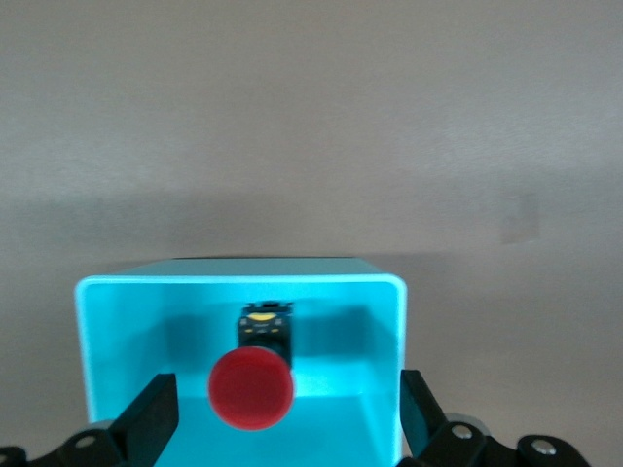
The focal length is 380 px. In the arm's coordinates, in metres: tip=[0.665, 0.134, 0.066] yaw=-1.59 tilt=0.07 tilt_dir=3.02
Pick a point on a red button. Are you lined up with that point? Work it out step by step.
Red button: pixel (249, 384)
Where the gripper would land: (290, 380)
Error right in the picture ≈ -0.017 m
Error up in the picture ≈ 0.001 m
Picture right, in the arm's axes = (cos(yaw), sin(yaw)) = (cos(-1.59), sin(-1.59)) = (-0.019, -1.000)
Picture up, in the arm's axes = (-sin(yaw), cos(yaw)) = (1.000, -0.019)
Move = error right × picture right + error up × picture up = -0.017 × (-0.019, -1.000) + 0.001 × (1.000, -0.019) = (0.001, 0.017) m
Goal = tip + move = (0.665, 0.134) + (0.001, 0.017) = (0.666, 0.151) m
Length of the move = √(0.001² + 0.017²) = 0.017 m
Lined up (within 0.02 m)? 0.017 < 0.02, so yes
